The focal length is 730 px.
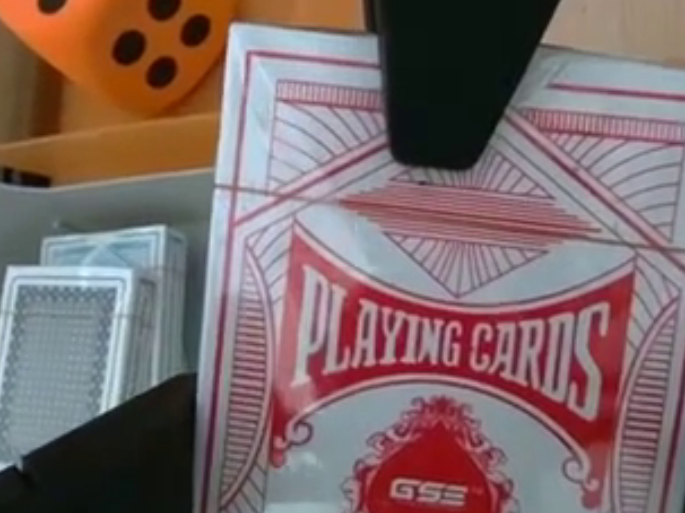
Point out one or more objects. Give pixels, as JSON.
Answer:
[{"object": "orange tray", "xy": [28, 132]}]

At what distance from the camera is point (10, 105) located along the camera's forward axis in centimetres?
37.6

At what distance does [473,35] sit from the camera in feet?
0.285

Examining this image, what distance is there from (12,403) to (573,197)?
277mm

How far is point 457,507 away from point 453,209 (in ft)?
0.127

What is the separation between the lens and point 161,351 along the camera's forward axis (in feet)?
1.021

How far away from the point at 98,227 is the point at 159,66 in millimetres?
81

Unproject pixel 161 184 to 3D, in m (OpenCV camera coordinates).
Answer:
(-0.076, -0.030, 0.310)

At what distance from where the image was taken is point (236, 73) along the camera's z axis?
9.5 centimetres

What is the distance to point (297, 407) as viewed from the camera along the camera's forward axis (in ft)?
0.315

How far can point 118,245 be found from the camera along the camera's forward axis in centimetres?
32.6

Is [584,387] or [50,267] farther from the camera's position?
[50,267]

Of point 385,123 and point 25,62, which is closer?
point 385,123

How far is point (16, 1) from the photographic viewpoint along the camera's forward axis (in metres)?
0.325

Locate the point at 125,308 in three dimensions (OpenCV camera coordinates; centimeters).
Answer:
(-8.7, 2.1, 29.5)

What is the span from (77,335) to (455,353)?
0.791 feet

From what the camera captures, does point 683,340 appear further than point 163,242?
No

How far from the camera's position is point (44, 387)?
300mm
